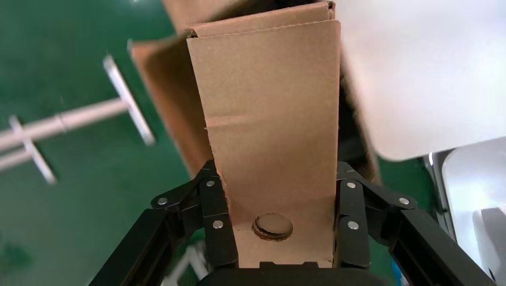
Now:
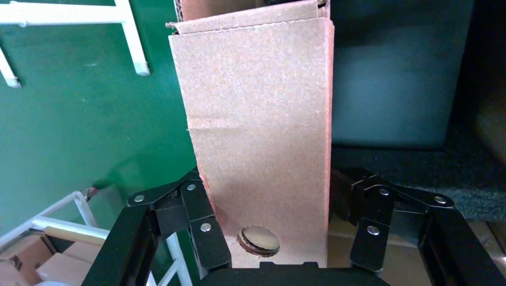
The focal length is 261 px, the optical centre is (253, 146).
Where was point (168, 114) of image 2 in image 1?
[175, 169]
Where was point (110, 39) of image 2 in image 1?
[119, 124]
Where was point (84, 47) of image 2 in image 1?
[101, 135]
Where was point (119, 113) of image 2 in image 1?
[136, 180]
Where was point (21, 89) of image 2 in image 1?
[57, 182]
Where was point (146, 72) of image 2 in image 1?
[151, 141]
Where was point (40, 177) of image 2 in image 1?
[81, 257]
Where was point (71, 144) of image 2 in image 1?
[103, 218]
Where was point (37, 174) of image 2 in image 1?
[77, 255]
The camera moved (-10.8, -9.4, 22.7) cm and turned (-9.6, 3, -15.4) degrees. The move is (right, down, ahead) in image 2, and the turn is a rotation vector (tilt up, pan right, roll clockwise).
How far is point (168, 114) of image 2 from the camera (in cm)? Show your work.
Match in image 1: (175, 169)
Lens distortion: small
Without the rotation = (175, 169) rotated by (9.6, -3, 15.4) degrees = (162, 102)
Parallax in y = 102 - 114 = -12 px
Pixels from centre = 102 - 146 = -44 px
Depth = (focal length * move down - pixels from centre * move ahead) / parallax = (261 * (-9.4) - (-44) * 22.7) / (-12) = (-2453.4 - (-998.8)) / (-12) = -1454.6 / (-12) = 121.2 cm
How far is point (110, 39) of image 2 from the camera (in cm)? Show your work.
Match in image 1: (119, 124)
Lens distortion: small
Without the rotation = (119, 124) rotated by (9.6, -3, 15.4) degrees = (113, 38)
Parallax in x = 113 - 110 = 3 px, too small to triangulate
Depth: about 107.9 cm
